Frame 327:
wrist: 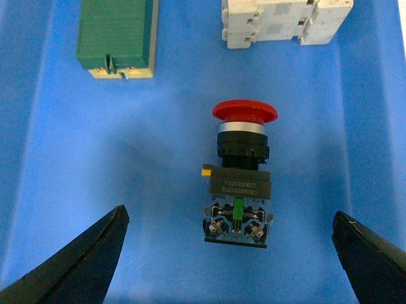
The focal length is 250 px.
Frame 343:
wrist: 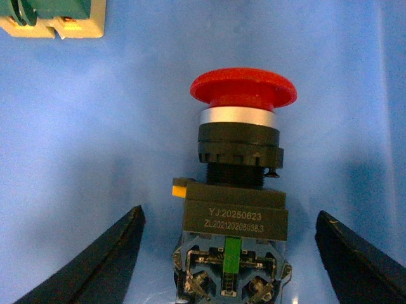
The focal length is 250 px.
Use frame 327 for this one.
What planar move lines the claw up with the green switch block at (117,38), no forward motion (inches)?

left by 2.4; up by 2.1

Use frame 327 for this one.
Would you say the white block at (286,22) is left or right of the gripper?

right

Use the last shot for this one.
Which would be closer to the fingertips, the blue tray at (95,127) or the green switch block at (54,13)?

blue tray

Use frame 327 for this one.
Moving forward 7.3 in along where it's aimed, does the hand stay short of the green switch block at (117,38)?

no

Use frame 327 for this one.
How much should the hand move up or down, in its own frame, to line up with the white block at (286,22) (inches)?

up by 2.5

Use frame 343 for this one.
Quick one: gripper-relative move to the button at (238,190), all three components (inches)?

right by 0.1; up by 0.8; back by 0.6

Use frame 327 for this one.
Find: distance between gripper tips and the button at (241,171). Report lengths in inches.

1.3

